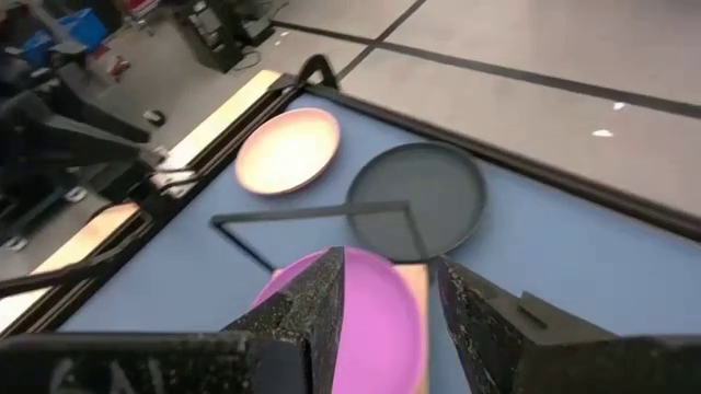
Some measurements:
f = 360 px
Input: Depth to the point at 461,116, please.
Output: 172cm
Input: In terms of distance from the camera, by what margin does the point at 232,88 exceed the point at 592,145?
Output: 116cm
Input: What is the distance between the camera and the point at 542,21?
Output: 193cm
